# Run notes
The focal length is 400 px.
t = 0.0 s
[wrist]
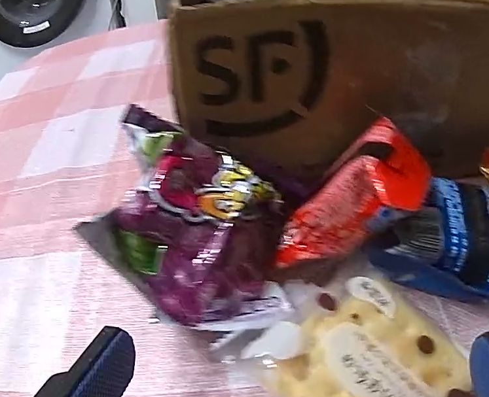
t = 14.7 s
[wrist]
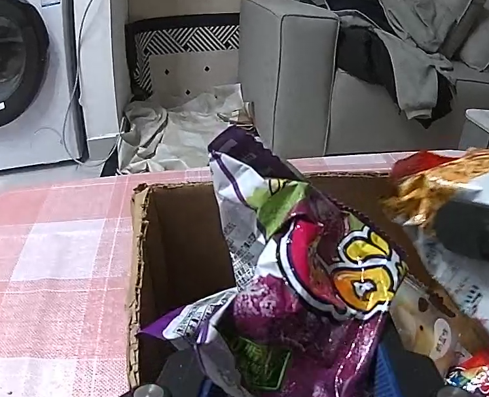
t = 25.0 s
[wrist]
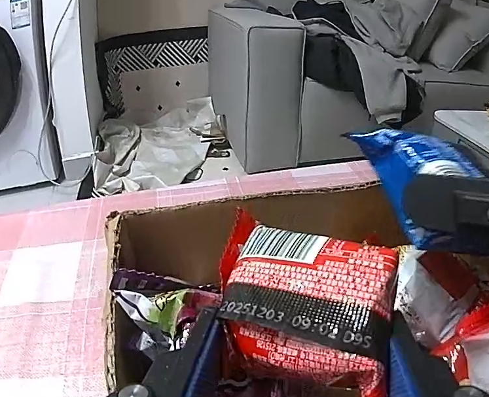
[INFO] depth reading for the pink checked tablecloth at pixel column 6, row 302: 34.6 cm
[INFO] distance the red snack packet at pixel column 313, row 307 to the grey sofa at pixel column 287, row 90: 135.3 cm
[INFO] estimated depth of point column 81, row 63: 147.5 cm
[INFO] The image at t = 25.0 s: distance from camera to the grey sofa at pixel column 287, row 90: 139.0 cm
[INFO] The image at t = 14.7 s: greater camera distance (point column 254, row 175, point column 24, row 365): point column 24, row 365
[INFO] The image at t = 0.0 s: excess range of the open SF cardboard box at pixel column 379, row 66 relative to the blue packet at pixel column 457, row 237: 2.7 cm
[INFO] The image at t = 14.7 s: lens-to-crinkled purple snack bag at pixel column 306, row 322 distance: 10.5 cm
